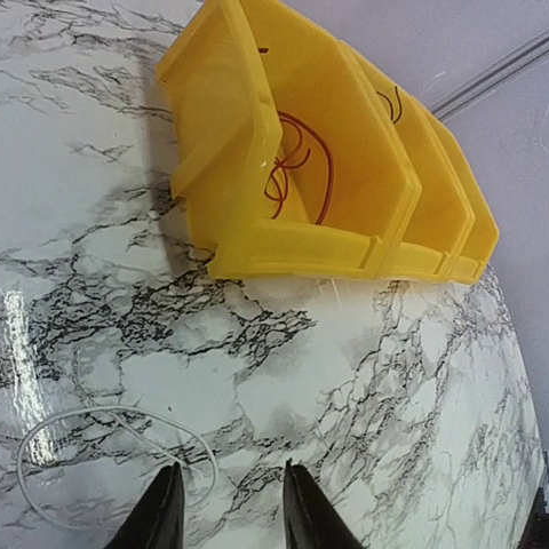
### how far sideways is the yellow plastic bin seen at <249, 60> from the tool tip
Right 0.007 m.

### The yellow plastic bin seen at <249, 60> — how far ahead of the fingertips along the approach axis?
About 0.112 m.

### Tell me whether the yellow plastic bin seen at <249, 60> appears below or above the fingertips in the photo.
Above.

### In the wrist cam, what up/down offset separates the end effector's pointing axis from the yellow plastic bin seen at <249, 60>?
Up 0.113 m.

